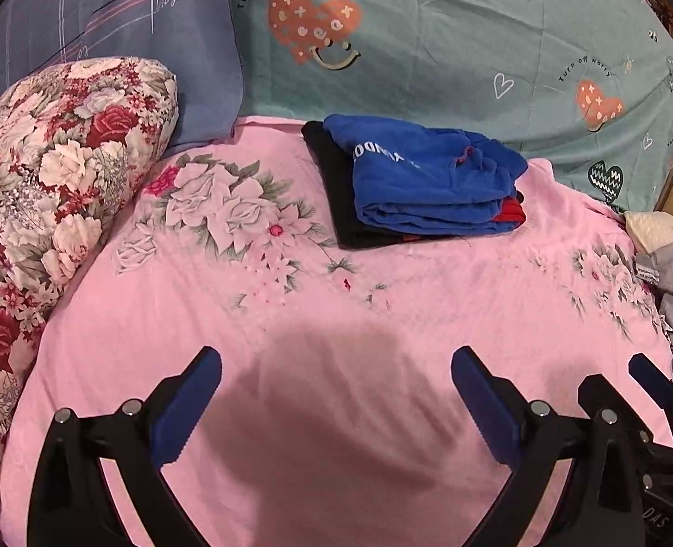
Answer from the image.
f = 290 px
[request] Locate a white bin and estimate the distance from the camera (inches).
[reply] No white bin in view, so I can't say.
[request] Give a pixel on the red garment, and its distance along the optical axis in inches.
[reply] 511,212, 10.9 inches
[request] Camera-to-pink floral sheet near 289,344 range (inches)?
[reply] About 8.2 inches from the camera.
